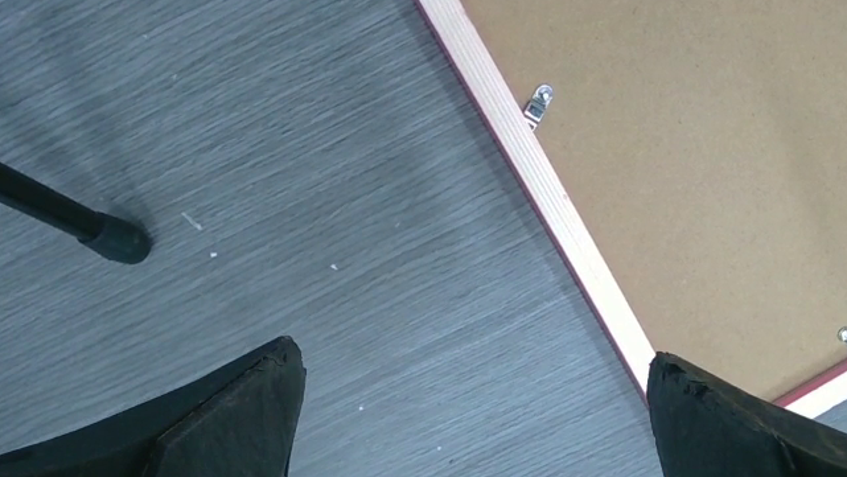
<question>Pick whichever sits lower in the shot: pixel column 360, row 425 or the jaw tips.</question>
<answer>pixel column 360, row 425</answer>
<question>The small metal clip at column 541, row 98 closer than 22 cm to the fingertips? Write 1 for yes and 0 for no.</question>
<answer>1</answer>
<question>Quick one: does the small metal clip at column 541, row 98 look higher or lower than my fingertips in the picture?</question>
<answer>higher</answer>
